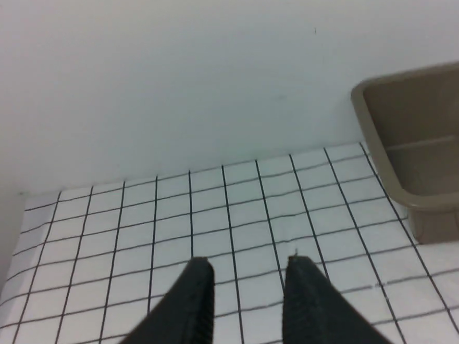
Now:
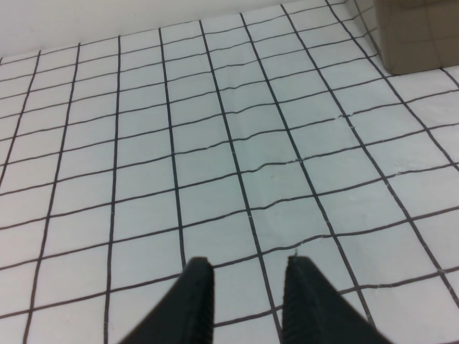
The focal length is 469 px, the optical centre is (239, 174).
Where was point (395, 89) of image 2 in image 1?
[422, 259]
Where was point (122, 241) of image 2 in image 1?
out of view
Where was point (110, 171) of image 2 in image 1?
hidden
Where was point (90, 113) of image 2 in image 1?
[167, 255]
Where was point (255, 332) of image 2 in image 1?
out of view
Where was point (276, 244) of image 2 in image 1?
out of view
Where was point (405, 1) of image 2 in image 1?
[429, 202]
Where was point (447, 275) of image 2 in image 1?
out of view
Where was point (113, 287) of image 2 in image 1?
out of view
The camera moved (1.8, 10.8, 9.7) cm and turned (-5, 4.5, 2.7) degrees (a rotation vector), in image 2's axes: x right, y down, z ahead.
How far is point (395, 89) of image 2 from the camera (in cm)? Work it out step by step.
Match in image 1: (422, 259)
Lens distortion: small
Corrected for the turn = (422, 259) rotated by (5, -4.5, -2.7) degrees = (382, 208)
Disparity in y = 208 - 89 = 119 px
Pixels from centre = 208 - 174 = 34 px
Depth = (focal length * move down - pixels from centre * move ahead) / disparity = (469 * 10.8 - 34 * 9.7) / 119 = (5065.2 - 329.8) / 119 = 4735.4 / 119 = 39.8 cm
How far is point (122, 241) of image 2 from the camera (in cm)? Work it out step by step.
Match in image 1: out of view, so can't triangulate
Depth ≈ 32.1 cm
